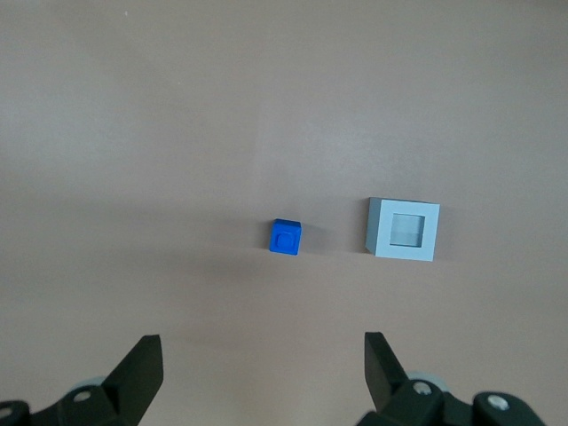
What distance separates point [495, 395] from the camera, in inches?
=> ~3.7 in
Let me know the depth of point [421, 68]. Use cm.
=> ~58.3 cm
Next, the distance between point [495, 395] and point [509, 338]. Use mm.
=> ~666 mm
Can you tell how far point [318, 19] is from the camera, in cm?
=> ~57.8 cm
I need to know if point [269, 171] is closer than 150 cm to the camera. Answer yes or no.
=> Yes
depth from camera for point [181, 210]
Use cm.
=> ~61.4 cm
